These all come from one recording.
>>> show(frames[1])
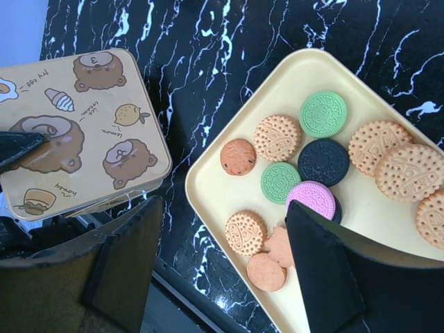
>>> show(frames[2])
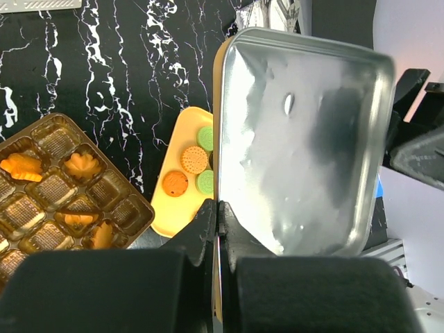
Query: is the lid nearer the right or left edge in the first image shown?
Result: left
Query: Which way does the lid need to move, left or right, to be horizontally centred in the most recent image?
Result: left
